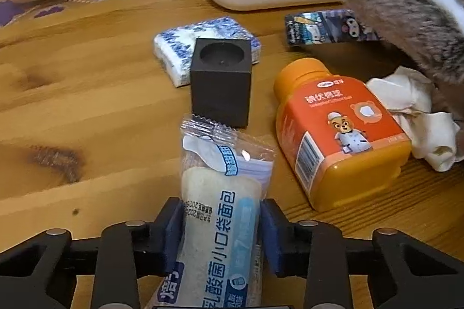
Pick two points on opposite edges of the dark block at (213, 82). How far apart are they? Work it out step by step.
Physical span ≈ 3.2 cm
Endpoints: (190, 81), (250, 84)
Span in the image = √((250 - 190)² + (84 - 81)²) = 60 px
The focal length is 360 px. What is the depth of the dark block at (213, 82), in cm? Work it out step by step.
Distance from the camera = focal length × physical span / span in the image = 360 × 3.2 / 60 = 19.2 cm
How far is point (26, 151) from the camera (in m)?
0.20
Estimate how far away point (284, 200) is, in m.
0.18
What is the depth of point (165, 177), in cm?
18.8
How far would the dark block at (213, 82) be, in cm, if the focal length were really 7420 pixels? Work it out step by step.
Distance from the camera = focal length × physical span / span in the image = 7420 × 3.2 / 60 = 395.7 cm
